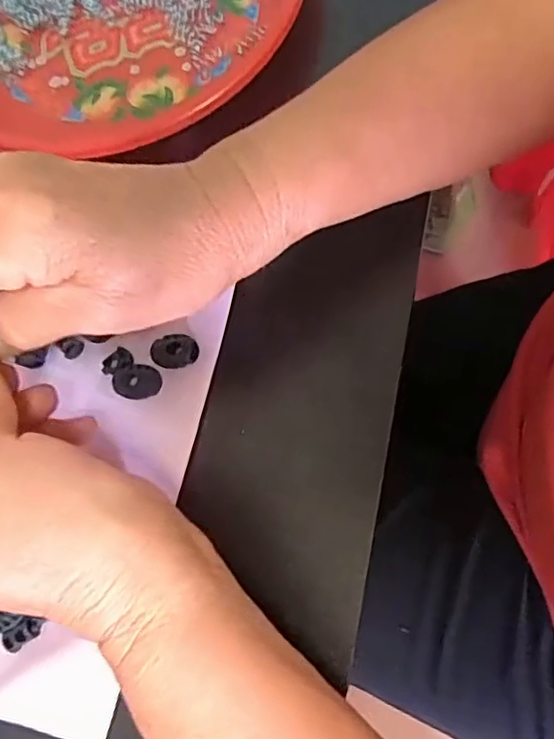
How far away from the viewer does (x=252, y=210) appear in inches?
8.65

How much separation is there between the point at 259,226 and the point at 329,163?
0.04m

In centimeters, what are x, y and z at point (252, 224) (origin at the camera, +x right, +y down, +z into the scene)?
(-0.8, -5.5, 22.1)

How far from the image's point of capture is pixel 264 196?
222 millimetres

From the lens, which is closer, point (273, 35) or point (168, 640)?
point (168, 640)

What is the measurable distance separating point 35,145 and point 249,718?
0.954 feet

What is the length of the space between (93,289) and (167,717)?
0.14 metres

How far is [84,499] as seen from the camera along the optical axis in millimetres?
196

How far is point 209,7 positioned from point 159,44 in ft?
0.12

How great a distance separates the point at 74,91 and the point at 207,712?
32.5 centimetres

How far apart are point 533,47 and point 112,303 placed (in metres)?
0.20

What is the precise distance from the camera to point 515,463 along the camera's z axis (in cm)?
36.8

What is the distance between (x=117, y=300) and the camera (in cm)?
19.8

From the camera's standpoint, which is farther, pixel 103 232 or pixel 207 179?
pixel 207 179

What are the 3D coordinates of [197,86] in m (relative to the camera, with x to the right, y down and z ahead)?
(-0.044, -0.163, 0.335)

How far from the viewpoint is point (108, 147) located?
0.31 meters

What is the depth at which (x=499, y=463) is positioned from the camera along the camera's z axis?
37.7cm

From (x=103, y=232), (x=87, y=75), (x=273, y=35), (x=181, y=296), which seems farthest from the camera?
(x=87, y=75)

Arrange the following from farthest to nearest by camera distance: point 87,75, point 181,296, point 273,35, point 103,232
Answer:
point 87,75 → point 273,35 → point 181,296 → point 103,232

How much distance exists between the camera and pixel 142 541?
0.20 m

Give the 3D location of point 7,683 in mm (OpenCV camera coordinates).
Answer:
(-117, 137, 286)

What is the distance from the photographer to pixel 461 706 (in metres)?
0.37
